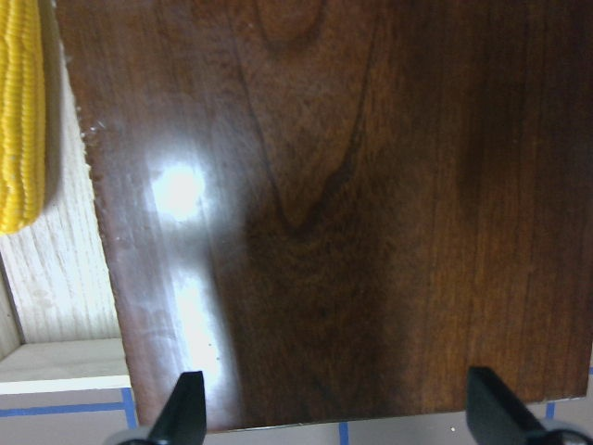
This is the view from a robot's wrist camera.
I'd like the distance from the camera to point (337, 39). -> 7.7 inches from the camera.
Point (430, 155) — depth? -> It's 8.3 inches away.
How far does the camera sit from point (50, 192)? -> Maybe 12.0 inches.
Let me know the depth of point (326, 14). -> 7.6 inches or so.
